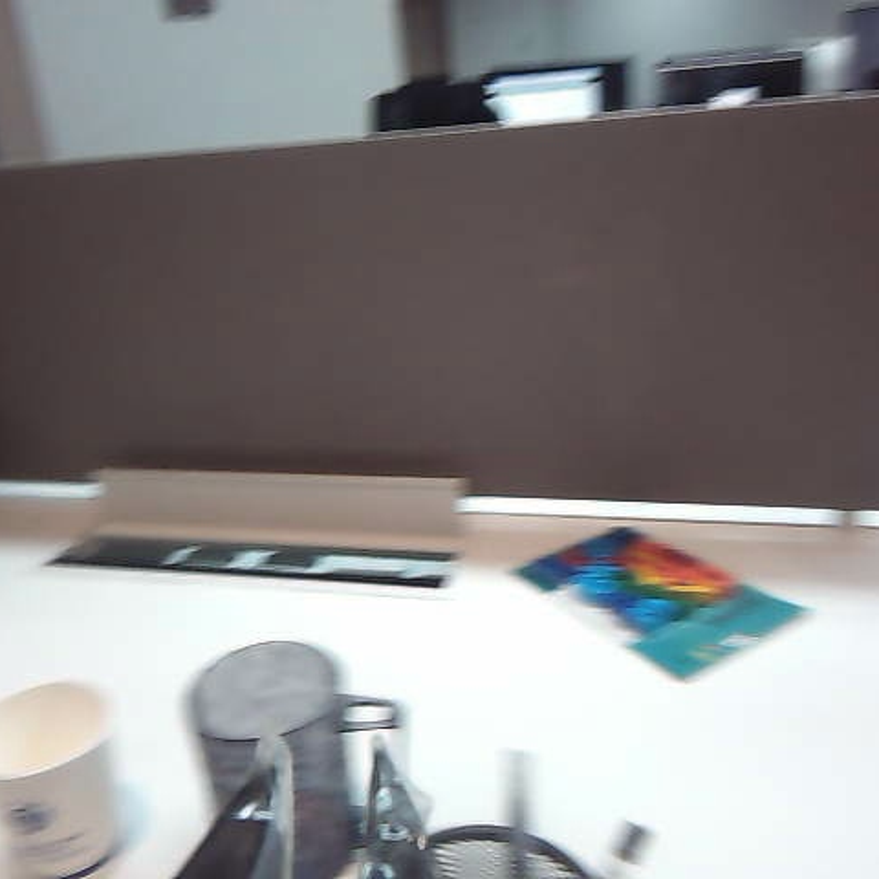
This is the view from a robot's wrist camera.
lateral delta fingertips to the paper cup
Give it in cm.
18.8 cm left

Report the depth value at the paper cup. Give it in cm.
44.0 cm

